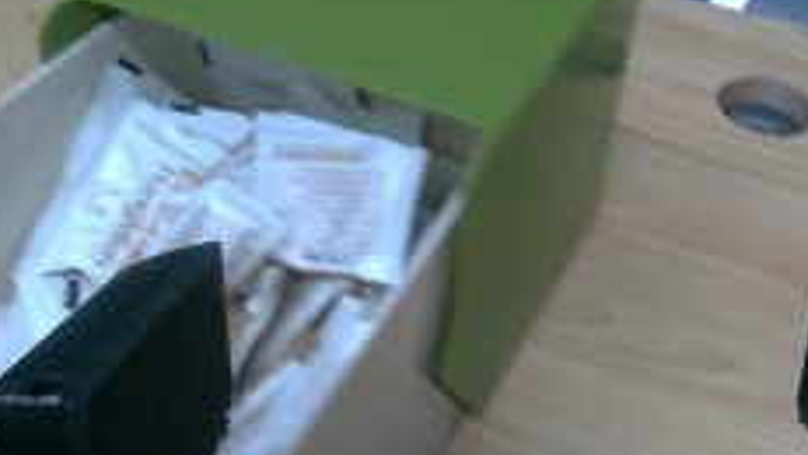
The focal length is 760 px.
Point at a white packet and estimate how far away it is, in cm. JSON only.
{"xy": [341, 176], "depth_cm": 21.6}
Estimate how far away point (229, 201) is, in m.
0.210
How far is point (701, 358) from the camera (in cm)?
28.6
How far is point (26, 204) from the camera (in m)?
0.226
